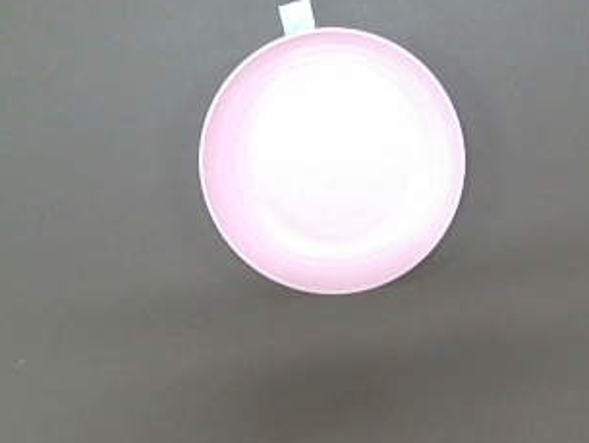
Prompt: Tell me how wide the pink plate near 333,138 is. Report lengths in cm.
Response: Somewhere near 19.7 cm.

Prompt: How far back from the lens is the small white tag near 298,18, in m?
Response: Approximately 0.566 m.

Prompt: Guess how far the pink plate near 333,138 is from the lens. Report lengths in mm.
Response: The pink plate near 333,138 sits about 576 mm away.

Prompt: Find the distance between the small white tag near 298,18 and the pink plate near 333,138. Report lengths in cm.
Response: The distance is about 9.4 cm.

